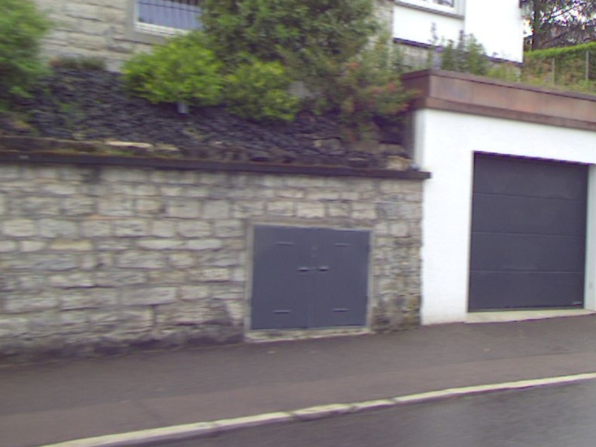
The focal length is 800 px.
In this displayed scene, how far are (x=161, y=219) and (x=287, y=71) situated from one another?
8.53ft

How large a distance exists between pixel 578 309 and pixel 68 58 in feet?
24.3

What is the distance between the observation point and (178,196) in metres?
8.35

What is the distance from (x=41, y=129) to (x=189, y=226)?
1.70 metres

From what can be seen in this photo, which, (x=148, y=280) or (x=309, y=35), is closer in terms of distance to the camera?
(x=148, y=280)

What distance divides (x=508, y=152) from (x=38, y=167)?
6220 millimetres

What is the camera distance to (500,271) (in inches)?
431

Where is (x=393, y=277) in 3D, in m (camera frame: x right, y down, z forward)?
(1.16, 0.63, 9.66)

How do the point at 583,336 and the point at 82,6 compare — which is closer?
the point at 583,336

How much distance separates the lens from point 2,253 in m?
7.54

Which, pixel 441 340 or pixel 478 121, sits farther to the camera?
pixel 478 121

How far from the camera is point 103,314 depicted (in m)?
8.00

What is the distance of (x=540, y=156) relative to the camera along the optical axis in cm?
1116

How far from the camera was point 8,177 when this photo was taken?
25.0 feet

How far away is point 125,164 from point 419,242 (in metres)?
3.81

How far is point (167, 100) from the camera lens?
30.0 feet

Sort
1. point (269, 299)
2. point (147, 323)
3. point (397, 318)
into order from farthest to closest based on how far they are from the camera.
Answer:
point (397, 318) → point (269, 299) → point (147, 323)

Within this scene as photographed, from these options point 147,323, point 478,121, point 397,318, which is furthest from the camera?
point 478,121

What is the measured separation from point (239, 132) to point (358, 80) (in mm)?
1824

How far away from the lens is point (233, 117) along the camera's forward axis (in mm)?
9309

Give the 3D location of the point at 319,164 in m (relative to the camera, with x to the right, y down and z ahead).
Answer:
(0.26, -0.65, 9.08)

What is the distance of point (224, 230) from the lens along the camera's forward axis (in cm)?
863

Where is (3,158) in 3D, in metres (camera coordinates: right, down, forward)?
(-2.70, -0.59, 7.60)
